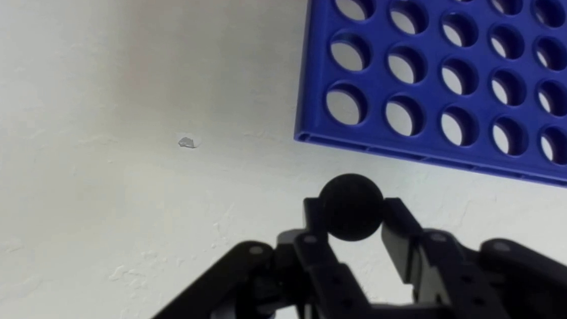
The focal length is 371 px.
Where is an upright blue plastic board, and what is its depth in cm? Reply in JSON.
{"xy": [433, 95], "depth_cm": 20.5}
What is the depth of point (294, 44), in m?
0.331
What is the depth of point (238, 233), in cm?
29.3
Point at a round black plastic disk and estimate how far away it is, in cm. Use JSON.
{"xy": [351, 207], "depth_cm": 16.7}
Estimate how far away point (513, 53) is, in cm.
23.2
